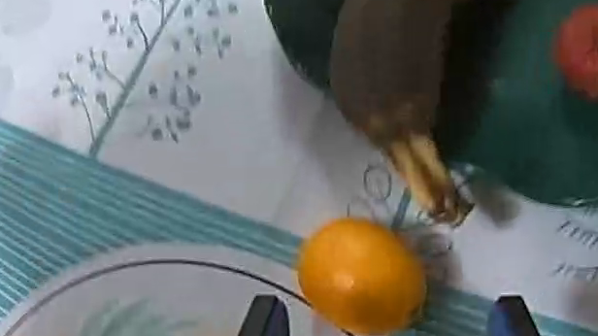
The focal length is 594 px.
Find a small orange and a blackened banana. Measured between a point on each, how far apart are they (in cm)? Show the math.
Small orange: at (363, 276), depth: about 15.3 cm
Blackened banana: at (434, 13), depth: about 17.0 cm
Difference across the image: about 7.6 cm
Depth difference = 17.0 - 15.3 = 1.7 cm
Straight-line distance = sqrt(difference across the image^2 + depth difference^2) = sqrt(7.6^2 + 1.7^2) = 7.8 cm
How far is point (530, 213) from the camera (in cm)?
18.2
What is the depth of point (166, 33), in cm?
24.2
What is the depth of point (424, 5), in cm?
16.9
